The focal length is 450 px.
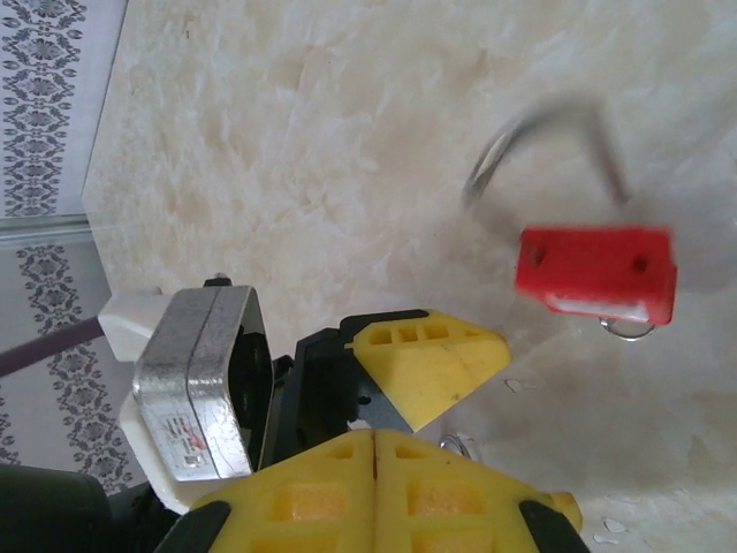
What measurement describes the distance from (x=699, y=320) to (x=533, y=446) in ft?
0.322

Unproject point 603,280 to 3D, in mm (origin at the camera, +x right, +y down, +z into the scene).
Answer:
(68, 0, 130)

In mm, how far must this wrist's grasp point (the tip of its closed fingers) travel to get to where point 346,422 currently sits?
105

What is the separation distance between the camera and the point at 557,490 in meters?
0.218

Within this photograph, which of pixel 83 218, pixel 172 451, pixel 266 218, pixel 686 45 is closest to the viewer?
pixel 172 451

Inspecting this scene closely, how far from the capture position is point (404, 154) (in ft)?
0.812

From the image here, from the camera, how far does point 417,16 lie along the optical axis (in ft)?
0.740

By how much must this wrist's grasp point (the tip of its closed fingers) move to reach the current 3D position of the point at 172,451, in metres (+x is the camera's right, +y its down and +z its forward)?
(-0.057, 0.013, 0.035)

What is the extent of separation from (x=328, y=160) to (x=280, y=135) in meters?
0.057

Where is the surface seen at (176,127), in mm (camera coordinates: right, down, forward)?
(-192, -154, 450)

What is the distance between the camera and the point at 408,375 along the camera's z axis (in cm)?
18.7

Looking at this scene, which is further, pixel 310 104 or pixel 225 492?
pixel 310 104

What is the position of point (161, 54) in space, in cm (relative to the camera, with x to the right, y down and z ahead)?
(-20.5, -22.4, 44.4)

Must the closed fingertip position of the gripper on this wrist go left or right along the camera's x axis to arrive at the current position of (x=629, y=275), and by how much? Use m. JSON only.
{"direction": "right", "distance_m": 0.073}

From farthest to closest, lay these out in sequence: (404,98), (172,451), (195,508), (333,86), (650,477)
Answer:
(333,86) → (404,98) → (650,477) → (172,451) → (195,508)

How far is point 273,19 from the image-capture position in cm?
30.8

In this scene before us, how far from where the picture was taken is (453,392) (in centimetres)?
19.3

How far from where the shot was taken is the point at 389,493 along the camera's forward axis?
6.6cm

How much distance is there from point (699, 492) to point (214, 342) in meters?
0.189

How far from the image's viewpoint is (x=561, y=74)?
0.596 feet

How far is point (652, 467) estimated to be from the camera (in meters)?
0.185

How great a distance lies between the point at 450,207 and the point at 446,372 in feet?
0.291

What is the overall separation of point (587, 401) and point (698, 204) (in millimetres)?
92

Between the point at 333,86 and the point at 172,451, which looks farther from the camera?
the point at 333,86

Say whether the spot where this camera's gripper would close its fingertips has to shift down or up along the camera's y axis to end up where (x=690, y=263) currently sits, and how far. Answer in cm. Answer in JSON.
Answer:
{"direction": "up", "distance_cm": 4.2}

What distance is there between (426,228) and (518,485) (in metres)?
0.188

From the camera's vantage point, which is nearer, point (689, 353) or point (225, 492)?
point (225, 492)
